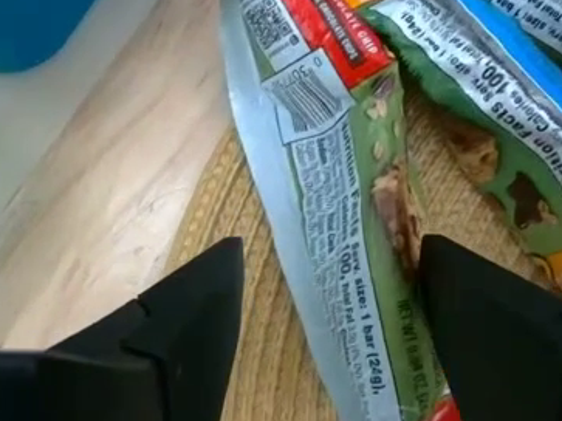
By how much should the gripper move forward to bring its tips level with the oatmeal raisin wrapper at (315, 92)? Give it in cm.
2.3 centimeters
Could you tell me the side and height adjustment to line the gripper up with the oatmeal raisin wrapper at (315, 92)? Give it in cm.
left by 0.4 centimeters, then up by 3.3 centimeters
